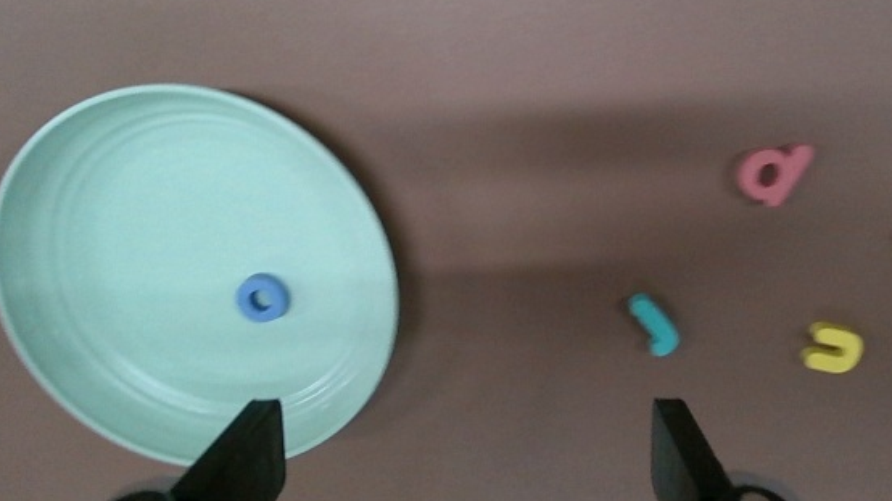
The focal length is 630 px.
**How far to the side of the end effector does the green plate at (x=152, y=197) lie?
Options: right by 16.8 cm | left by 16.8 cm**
left by 16.8 cm

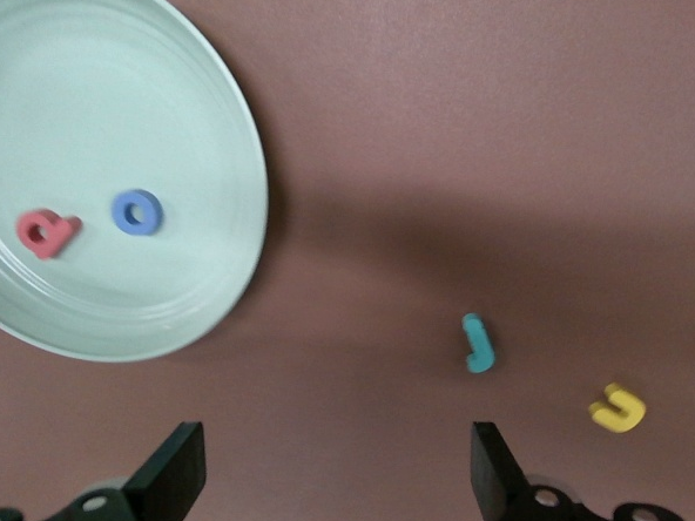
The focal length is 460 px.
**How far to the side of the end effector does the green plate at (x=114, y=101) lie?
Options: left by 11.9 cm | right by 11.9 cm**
left by 11.9 cm

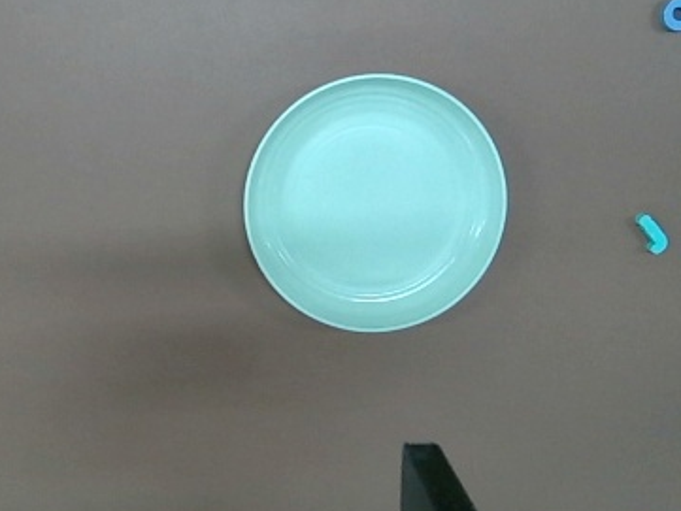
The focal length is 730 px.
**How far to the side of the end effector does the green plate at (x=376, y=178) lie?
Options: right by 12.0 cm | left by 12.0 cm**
right by 12.0 cm

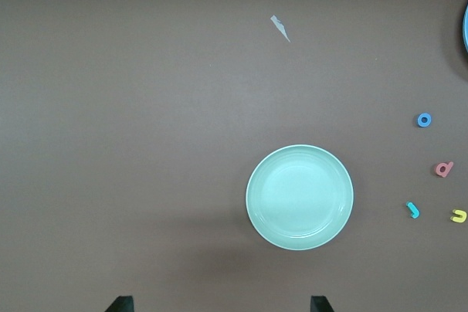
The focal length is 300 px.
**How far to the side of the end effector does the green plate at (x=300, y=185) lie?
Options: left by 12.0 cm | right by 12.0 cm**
right by 12.0 cm

